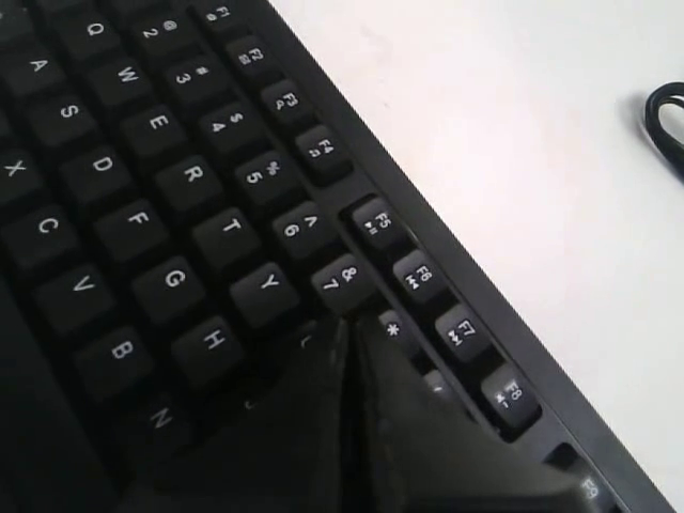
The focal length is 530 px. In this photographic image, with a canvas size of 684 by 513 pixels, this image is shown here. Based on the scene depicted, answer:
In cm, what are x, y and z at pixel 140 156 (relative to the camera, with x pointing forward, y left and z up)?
(14.7, 5.6, 2.2)

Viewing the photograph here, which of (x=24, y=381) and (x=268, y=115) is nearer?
(x=24, y=381)

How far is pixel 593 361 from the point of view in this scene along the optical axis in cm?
17.5

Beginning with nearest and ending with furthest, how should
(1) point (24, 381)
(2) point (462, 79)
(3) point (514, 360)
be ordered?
(1) point (24, 381) < (3) point (514, 360) < (2) point (462, 79)

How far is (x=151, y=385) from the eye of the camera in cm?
12.6

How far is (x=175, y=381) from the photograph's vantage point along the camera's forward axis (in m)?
0.127

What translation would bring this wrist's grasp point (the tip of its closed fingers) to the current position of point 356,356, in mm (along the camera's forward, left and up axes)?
(-22, -1, 11)

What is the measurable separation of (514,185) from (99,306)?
14.6 centimetres

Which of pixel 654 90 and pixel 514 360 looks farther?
pixel 654 90

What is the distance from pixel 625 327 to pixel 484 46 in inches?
4.89

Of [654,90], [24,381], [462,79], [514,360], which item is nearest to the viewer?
[24,381]

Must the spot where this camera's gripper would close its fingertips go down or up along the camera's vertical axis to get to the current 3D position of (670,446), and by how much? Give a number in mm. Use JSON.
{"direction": "down", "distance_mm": 33}

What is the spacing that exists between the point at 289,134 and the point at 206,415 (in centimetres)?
8.2

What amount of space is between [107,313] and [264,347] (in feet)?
0.128

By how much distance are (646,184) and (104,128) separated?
198 mm

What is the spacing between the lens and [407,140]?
7.73 inches

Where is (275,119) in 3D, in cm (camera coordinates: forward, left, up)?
(16.0, 2.0, 3.5)

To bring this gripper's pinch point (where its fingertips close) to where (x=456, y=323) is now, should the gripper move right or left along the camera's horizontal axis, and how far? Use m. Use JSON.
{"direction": "right", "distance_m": 0.030}

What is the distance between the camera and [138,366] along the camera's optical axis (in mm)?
126

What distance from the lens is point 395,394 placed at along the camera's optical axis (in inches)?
3.18

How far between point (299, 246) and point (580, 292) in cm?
10.4

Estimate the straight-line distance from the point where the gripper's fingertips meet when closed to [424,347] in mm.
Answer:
30

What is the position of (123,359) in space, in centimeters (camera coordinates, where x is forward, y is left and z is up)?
(12.6, 5.2, -3.0)

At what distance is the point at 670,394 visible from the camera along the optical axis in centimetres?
17.6

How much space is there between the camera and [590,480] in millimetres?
133

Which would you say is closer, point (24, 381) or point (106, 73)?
point (24, 381)

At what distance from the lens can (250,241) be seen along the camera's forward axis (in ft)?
0.470
